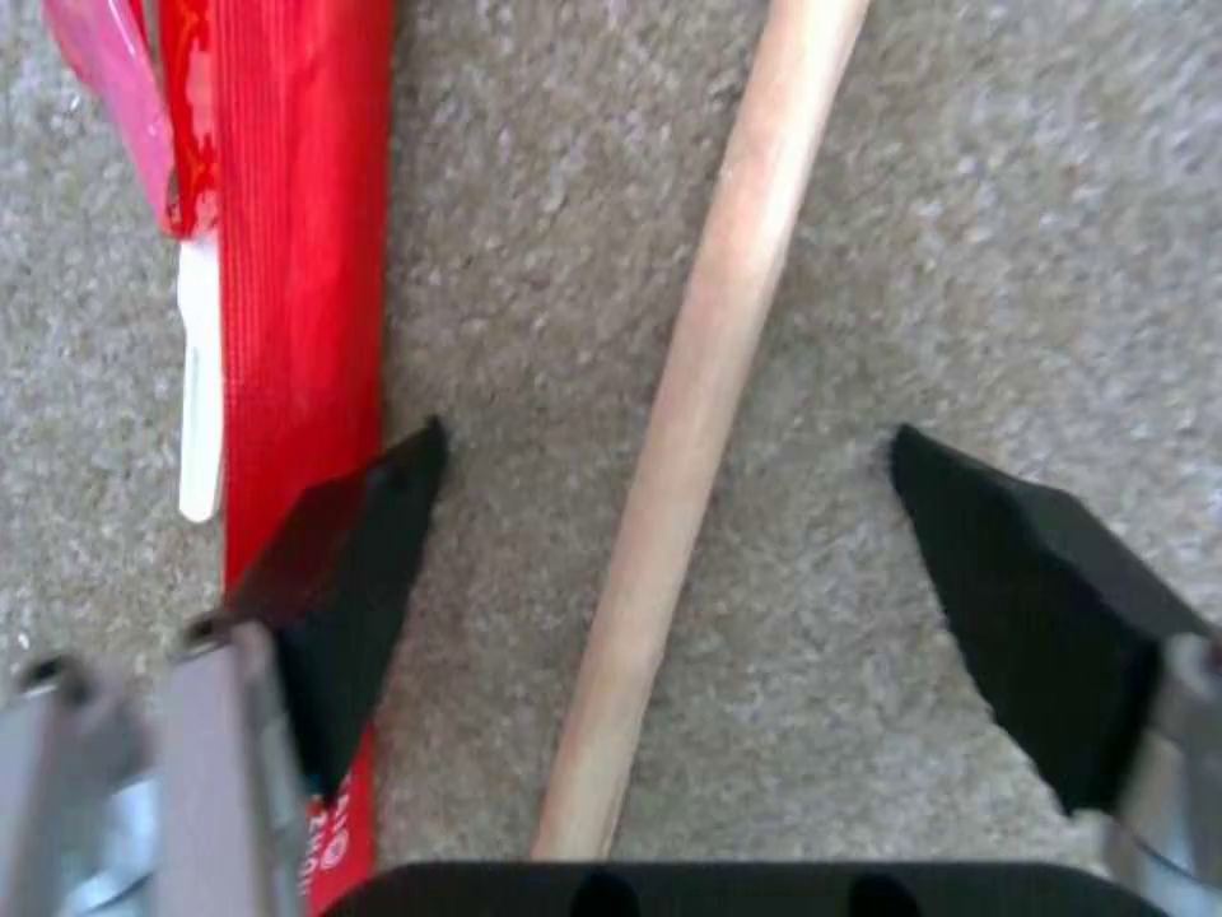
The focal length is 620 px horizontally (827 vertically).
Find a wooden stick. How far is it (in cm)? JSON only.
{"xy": [808, 40], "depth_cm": 10.7}
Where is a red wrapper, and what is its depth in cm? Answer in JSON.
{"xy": [303, 68], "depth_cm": 10.4}
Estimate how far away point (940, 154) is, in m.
0.12
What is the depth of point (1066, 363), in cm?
12.2
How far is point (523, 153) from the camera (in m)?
0.12
